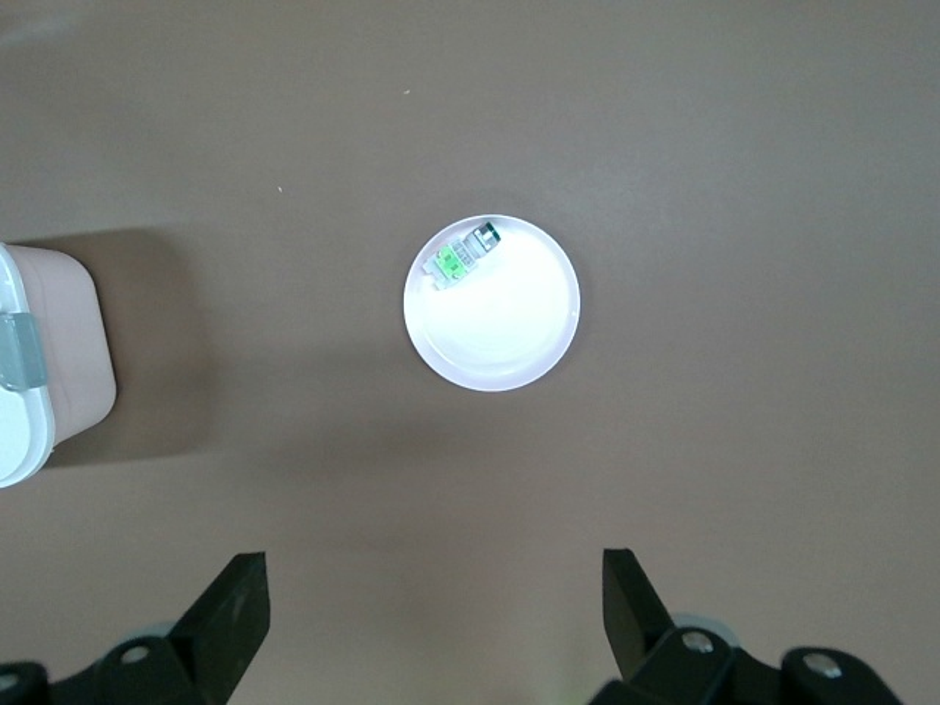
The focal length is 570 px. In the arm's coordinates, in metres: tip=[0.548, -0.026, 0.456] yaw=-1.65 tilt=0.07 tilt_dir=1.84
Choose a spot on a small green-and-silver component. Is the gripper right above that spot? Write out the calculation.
Small green-and-silver component: pixel (451, 263)
Spot straight below the gripper: (486, 351)
Gap right in the image ≈ -0.034 m
Gap up in the image ≈ 0.094 m
Image right, in the arm's axes = (cos(yaw), sin(yaw)) = (cos(-1.65), sin(-1.65)) = (-0.079, -0.997)
Image up, in the arm's axes = (-sin(yaw), cos(yaw)) = (0.997, -0.079)
Move = gap right × image right + gap up × image up = -0.034 × (-0.079, -0.997) + 0.094 × (0.997, -0.079) = (0.096, 0.026) m
Goal = tip + move = (0.548, -0.026) + (0.096, 0.026) = (0.644, 0.000) m
Length of the move = √(0.096² + 0.026²) = 0.099 m
Lined up (within 0.02 m)? 0.099 ≥ 0.02, so no
